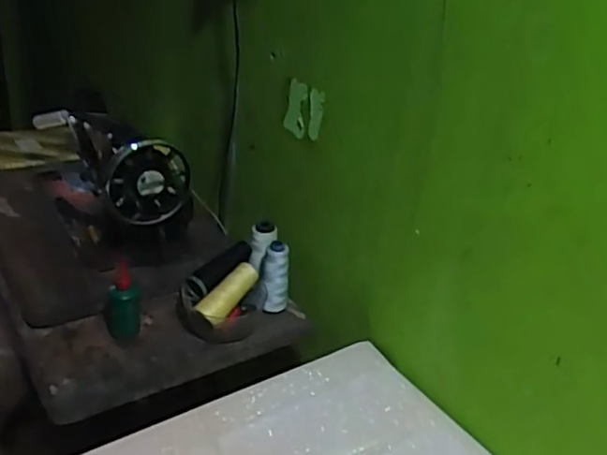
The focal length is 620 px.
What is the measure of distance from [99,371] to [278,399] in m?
0.23

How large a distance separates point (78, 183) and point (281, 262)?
492 mm

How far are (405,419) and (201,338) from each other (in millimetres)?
297

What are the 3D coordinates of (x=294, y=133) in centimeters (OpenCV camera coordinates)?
(-1.4, -14.8, 97.6)

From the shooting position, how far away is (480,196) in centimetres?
68.8

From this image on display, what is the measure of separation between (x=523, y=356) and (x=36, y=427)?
1298 mm

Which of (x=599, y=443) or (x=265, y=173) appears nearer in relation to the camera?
(x=599, y=443)

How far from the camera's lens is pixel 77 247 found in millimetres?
1015

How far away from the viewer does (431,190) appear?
74.3 cm

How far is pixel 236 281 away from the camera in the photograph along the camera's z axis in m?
0.88

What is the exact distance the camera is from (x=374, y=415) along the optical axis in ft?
2.56

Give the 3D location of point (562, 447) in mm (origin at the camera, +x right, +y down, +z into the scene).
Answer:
(275, 235, 660)

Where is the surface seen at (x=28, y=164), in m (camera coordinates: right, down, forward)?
(-0.528, -0.121, 1.191)

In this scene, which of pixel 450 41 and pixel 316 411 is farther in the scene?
pixel 316 411

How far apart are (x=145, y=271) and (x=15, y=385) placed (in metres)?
0.79

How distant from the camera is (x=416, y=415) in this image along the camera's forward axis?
2.594ft

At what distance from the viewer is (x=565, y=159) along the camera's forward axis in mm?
593

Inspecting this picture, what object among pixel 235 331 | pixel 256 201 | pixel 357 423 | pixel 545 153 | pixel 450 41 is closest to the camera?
pixel 545 153

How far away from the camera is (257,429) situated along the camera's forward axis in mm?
738

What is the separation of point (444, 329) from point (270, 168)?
455mm

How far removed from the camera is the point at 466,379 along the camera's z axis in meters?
0.75

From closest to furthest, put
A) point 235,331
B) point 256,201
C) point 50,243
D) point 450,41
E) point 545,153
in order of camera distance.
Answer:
point 545,153 < point 450,41 < point 235,331 < point 50,243 < point 256,201
